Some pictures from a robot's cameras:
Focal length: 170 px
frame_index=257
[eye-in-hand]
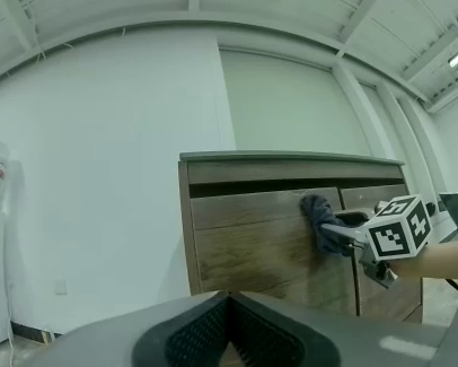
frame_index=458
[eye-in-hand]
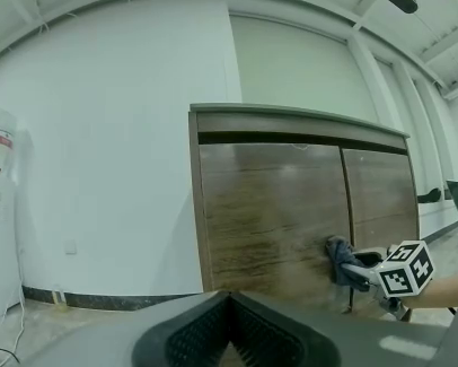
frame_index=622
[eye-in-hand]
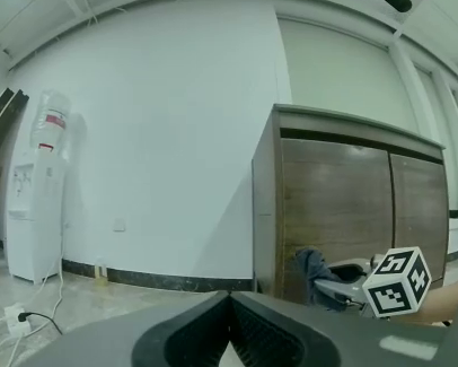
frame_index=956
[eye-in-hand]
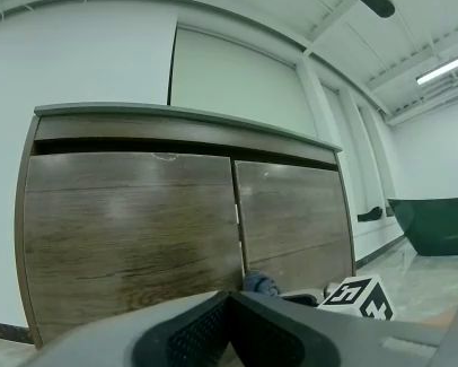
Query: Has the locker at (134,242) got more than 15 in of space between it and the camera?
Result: No
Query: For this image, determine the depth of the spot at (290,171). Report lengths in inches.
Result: 15.3
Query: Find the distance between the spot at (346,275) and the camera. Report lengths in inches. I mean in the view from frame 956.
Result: 15.3
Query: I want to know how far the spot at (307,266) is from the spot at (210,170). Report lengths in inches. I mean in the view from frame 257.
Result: 11.2
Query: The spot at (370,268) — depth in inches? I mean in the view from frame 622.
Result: 8.9
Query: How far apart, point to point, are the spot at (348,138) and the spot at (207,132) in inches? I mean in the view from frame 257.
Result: 53.6
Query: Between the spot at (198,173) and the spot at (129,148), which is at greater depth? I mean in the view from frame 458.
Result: spot at (129,148)
